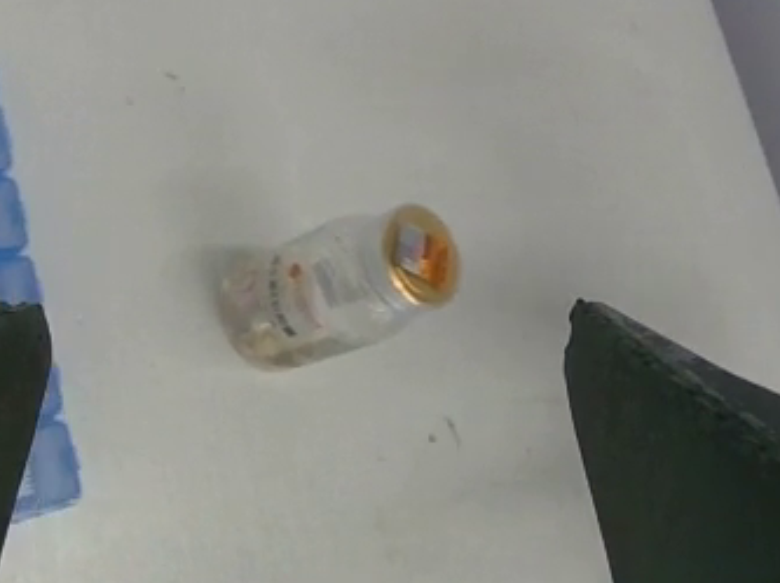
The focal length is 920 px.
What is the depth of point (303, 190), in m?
0.436
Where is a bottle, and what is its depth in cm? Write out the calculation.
Location: (326, 293)
Opposite edges: (318, 228), (363, 346)
Apparent size = sqrt((363 - 318)^2 + (346 - 228)^2) = 126 px
Real size ≈ 4.7 cm
Distance from the camera = focal length * real size / apparent size = 920 * 4.7 / 126 = 34.3 cm
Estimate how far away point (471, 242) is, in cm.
50.4
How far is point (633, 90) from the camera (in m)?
0.685
